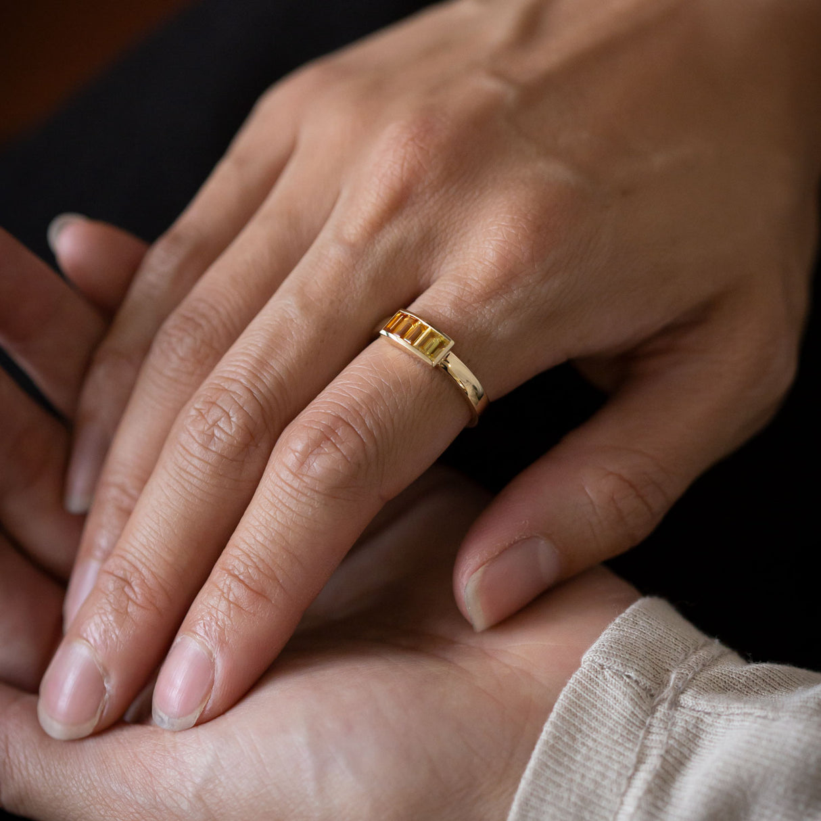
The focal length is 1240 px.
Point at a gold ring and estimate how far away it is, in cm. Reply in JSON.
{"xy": [435, 355], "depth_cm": 17.9}
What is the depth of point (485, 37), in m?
0.227
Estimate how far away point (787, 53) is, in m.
0.218
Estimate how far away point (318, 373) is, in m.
0.190
